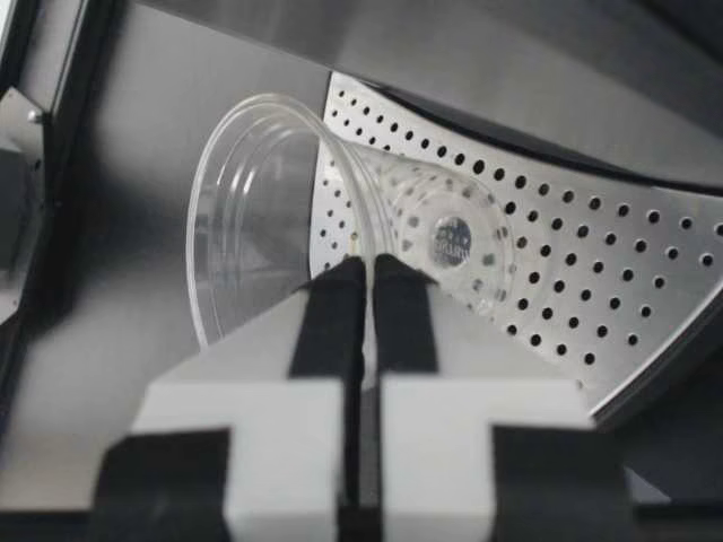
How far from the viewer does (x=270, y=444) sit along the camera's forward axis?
0.063m

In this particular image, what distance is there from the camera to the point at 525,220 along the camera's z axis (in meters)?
0.231

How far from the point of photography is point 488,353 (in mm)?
77

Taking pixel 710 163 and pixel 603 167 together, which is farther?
pixel 603 167

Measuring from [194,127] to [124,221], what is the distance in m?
0.093

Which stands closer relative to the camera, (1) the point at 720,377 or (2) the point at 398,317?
(2) the point at 398,317

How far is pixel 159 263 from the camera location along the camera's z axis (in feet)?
1.463

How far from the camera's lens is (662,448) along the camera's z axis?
21.7cm

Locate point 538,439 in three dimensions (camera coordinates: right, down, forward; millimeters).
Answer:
(16, 14, 62)

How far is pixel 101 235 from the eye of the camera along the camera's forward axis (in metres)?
0.512

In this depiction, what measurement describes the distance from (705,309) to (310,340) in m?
0.144

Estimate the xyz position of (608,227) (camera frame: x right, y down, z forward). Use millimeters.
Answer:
(73, -16, 210)

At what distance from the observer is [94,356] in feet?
1.622

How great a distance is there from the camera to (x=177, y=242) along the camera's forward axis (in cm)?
43.5

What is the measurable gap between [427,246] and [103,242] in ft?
1.110

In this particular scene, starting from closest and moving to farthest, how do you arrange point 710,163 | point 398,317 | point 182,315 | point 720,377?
point 398,317
point 710,163
point 720,377
point 182,315

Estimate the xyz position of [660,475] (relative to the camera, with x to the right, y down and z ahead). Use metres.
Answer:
(0.091, 0.059, 0.216)

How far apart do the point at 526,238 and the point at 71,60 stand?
0.449m

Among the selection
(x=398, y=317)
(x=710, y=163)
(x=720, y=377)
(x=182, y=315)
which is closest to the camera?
(x=398, y=317)

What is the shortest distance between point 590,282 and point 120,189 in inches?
14.79

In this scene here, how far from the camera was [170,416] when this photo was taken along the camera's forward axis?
6.7 cm

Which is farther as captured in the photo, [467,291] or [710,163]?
[467,291]

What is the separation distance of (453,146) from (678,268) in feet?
0.297
